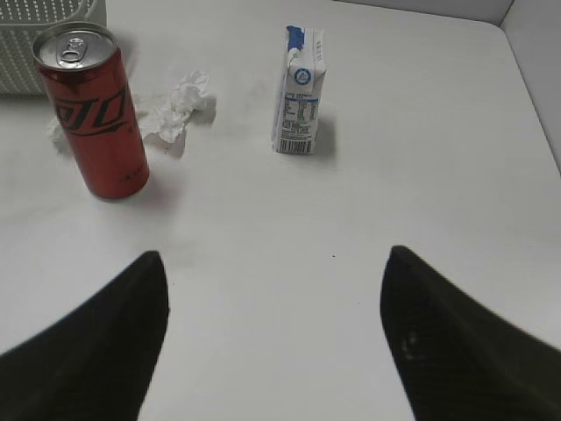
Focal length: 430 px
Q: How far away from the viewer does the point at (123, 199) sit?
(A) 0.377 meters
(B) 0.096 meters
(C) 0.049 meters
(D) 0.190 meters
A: A
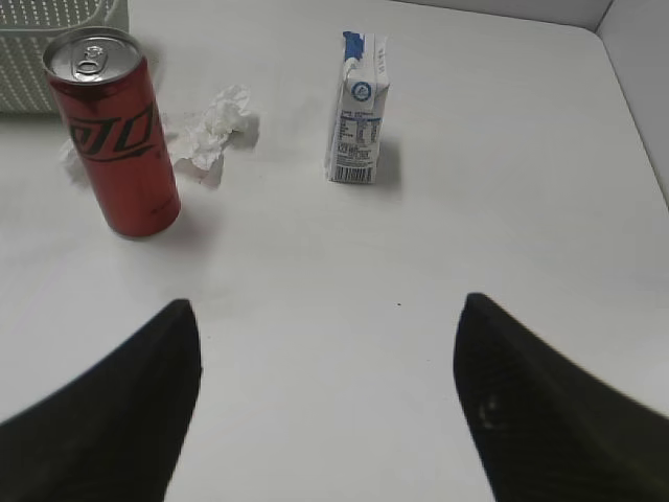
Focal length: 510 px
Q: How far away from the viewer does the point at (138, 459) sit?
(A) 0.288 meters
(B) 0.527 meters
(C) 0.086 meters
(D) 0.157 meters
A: C
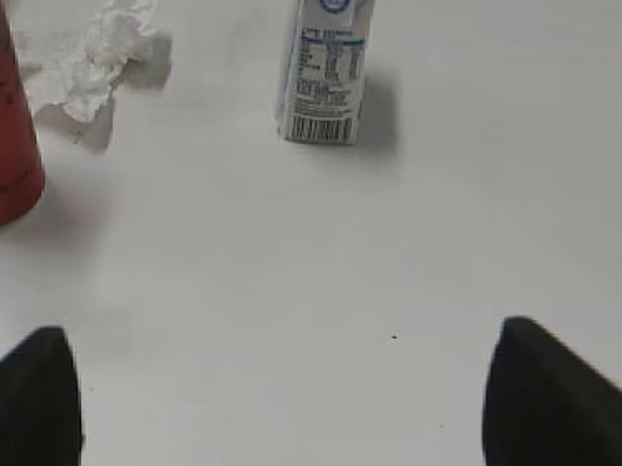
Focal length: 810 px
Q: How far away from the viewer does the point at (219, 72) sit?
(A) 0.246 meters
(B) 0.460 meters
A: B
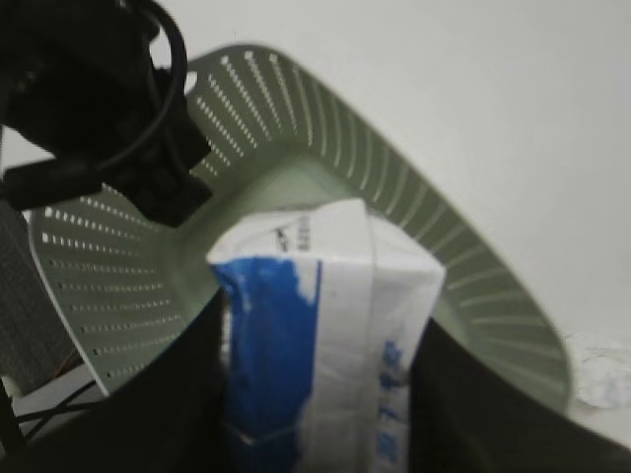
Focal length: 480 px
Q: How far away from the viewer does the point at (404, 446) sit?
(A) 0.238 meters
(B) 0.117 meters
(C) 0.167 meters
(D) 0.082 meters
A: D
